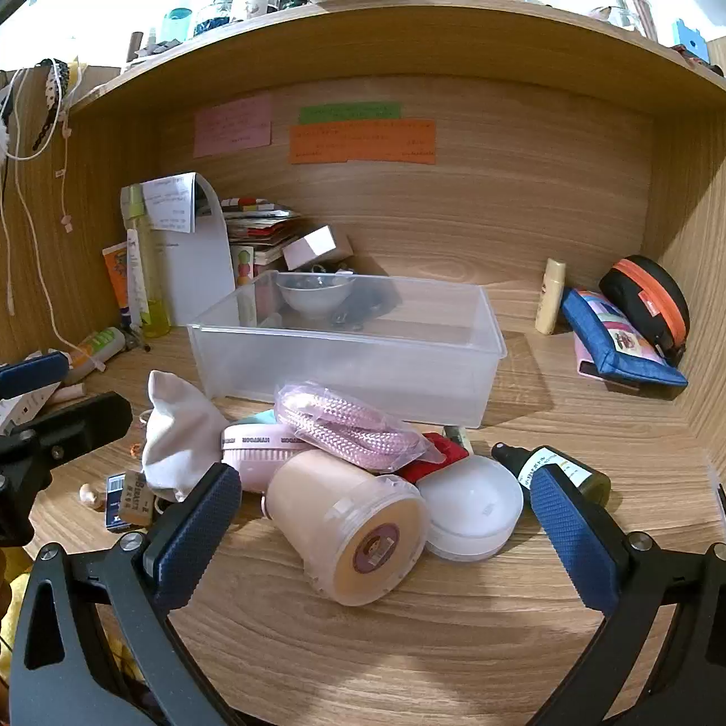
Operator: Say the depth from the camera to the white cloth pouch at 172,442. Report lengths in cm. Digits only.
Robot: 16.5
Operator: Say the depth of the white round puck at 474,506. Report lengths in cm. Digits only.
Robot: 17.7
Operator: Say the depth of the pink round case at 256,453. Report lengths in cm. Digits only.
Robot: 17.4
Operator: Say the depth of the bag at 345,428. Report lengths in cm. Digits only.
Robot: 17.0
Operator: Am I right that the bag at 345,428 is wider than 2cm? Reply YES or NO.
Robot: YES
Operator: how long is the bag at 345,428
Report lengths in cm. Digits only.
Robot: 8.2
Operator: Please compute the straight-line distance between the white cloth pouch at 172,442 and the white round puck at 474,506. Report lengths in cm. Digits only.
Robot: 17.3
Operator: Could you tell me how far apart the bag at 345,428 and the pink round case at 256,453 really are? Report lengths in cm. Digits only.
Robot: 5.3
